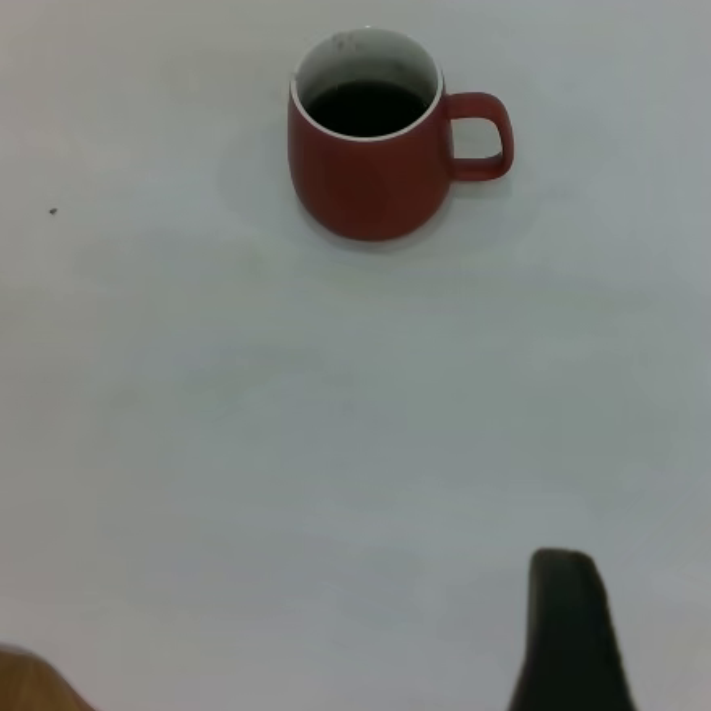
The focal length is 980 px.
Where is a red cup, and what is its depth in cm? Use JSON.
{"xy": [372, 155], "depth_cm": 50.4}
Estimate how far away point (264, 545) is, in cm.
49.3
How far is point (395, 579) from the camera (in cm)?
48.6
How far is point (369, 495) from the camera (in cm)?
50.7
